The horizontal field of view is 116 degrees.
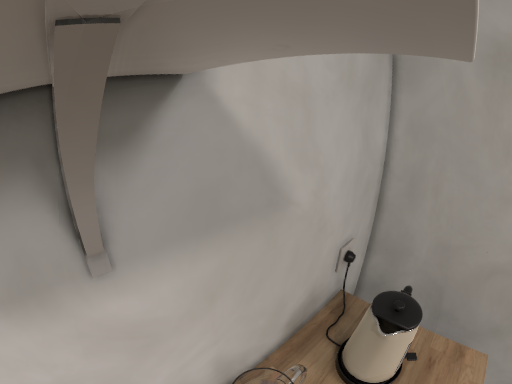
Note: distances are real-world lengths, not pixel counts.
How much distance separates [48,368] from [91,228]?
0.723ft

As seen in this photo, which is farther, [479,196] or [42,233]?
[479,196]

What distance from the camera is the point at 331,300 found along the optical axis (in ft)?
2.430

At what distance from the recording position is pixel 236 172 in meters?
0.320

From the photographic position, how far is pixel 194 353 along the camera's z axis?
35.6 cm

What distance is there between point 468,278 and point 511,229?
0.223 m

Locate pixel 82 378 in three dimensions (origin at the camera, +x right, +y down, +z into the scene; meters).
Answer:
(-0.232, 0.249, 0.213)

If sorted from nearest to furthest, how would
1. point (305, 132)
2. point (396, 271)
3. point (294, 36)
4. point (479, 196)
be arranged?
point (294, 36) → point (305, 132) → point (479, 196) → point (396, 271)

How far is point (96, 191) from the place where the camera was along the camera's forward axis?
20.1 centimetres

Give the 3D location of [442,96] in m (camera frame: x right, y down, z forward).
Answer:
(0.549, -0.281, 0.562)

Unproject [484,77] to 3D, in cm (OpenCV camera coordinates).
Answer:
(64.1, -32.1, 44.5)

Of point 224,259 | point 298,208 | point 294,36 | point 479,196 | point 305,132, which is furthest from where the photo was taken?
point 479,196

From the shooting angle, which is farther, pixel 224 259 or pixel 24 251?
pixel 224 259

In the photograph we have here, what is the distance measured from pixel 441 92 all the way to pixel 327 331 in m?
0.769

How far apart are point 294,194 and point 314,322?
0.456m

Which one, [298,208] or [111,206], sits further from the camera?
[298,208]

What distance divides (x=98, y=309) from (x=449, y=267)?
36.88 inches

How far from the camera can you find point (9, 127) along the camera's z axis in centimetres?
12.8

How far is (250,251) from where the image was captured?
0.383 meters

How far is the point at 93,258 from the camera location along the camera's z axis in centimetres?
20.7

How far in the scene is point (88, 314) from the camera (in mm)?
215

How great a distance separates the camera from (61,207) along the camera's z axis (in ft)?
0.587

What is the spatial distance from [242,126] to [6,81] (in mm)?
257
